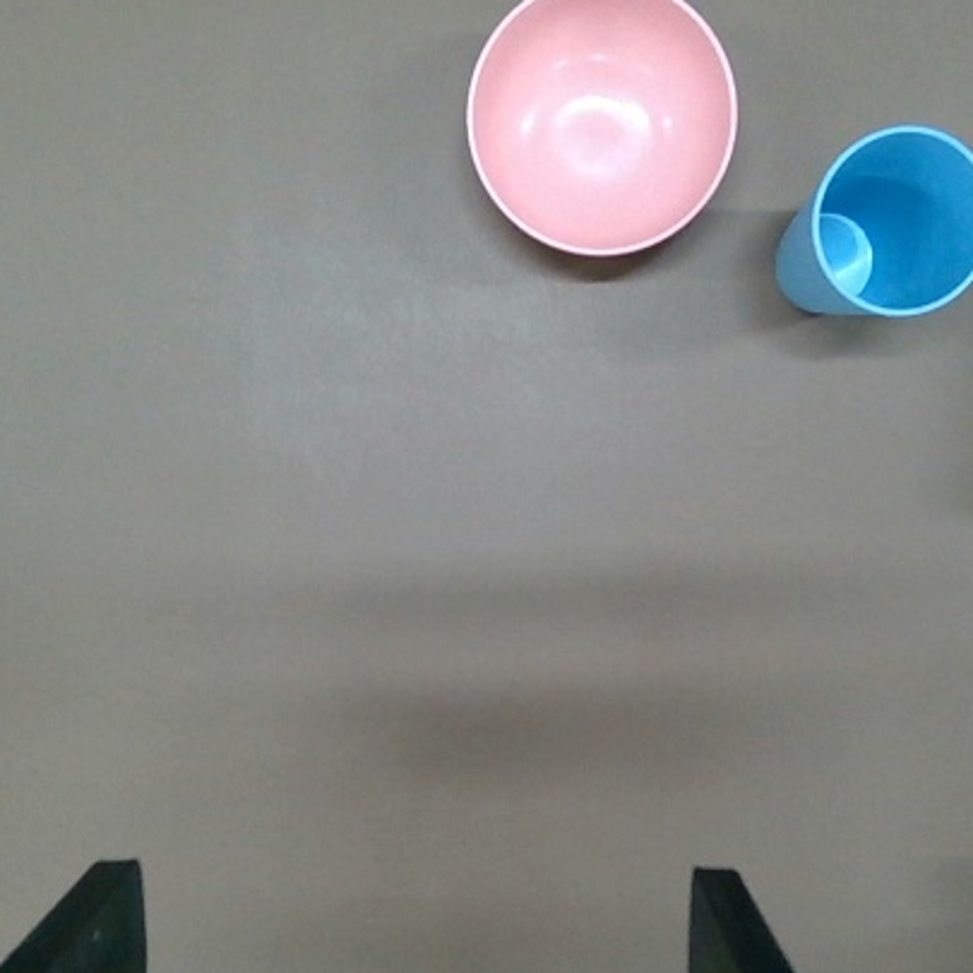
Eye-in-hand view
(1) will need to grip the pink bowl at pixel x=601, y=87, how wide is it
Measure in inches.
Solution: 5.2 in
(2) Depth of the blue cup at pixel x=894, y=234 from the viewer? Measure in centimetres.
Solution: 48.9 cm
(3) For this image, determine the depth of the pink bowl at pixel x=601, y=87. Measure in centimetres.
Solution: 49.5 cm
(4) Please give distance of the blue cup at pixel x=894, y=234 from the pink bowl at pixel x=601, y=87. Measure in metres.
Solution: 0.174 m
